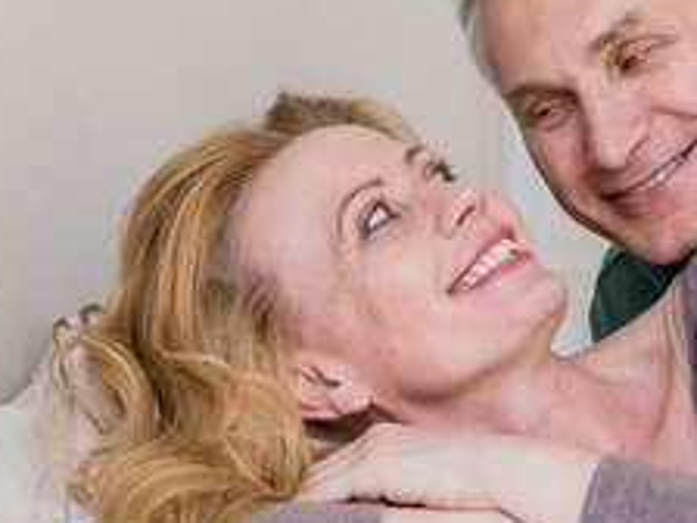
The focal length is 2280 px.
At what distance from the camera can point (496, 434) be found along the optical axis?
1.76 m

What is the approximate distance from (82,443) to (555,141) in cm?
53

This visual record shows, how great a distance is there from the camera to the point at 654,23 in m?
2.00

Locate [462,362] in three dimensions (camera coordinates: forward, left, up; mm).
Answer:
(1745, -87, -77)

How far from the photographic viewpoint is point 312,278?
5.89 ft

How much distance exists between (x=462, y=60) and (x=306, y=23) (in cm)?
46

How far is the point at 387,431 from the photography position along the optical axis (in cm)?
168

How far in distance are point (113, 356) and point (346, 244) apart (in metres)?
0.20

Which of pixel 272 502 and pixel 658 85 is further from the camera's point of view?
pixel 658 85

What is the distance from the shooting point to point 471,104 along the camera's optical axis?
10.3 feet

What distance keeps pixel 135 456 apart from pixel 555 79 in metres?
0.57

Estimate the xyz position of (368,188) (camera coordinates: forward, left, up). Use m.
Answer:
(1.81, -0.02, 0.06)

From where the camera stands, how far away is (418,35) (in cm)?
298

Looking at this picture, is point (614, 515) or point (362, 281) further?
point (362, 281)

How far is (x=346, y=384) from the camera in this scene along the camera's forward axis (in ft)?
5.98

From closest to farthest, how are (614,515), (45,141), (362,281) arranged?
(614,515) < (362,281) < (45,141)

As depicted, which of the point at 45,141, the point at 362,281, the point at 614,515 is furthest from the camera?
the point at 45,141

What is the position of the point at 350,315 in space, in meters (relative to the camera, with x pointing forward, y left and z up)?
(1.78, 0.00, -0.04)

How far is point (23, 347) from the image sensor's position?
215cm

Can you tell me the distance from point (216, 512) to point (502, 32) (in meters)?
0.62

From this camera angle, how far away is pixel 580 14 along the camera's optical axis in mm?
1988

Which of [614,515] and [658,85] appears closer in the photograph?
[614,515]

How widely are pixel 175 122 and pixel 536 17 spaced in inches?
20.9
